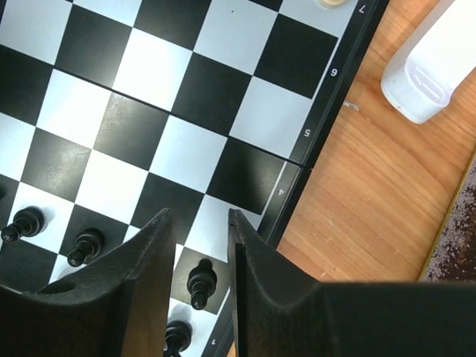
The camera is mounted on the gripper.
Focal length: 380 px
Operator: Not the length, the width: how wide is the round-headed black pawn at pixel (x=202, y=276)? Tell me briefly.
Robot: 1.6cm, roughly.
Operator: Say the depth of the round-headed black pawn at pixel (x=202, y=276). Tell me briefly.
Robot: Estimated at 20.2cm.
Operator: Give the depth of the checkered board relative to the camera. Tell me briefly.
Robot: Maybe 19.0cm.
